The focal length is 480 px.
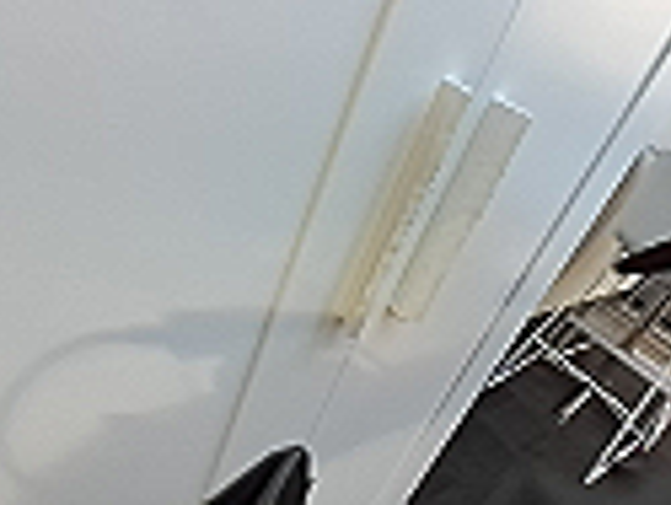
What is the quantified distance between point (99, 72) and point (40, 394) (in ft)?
0.630

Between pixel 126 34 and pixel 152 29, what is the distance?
1.2cm

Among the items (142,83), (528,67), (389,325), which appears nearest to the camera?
(142,83)

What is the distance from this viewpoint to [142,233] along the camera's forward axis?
275mm

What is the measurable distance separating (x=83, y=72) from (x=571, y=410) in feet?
7.359

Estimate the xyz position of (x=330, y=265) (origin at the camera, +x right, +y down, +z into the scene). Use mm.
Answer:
(-4, 11, 377)

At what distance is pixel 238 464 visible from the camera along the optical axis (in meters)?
0.467

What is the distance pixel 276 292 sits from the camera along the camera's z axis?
36.3 centimetres

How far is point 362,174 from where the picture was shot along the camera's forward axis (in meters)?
0.340

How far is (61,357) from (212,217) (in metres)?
0.118

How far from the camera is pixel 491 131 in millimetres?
369

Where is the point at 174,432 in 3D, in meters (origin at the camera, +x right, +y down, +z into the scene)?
(-0.127, 0.142, 0.384)

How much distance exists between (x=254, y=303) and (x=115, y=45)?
7.53 inches

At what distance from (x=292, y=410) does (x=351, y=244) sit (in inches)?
7.68

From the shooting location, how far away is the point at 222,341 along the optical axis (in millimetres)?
359

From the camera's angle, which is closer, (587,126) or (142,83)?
(142,83)

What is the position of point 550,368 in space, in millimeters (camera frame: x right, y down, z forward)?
(1069, 575, 2322)

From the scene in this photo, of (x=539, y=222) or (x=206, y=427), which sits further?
(x=539, y=222)

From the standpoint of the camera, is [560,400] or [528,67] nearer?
[528,67]

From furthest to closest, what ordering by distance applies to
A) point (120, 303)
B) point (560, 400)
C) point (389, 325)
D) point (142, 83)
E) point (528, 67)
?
point (560, 400)
point (389, 325)
point (528, 67)
point (120, 303)
point (142, 83)

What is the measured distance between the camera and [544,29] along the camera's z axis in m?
0.363

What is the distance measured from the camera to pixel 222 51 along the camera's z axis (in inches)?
9.78

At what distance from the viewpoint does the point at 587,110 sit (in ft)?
1.549
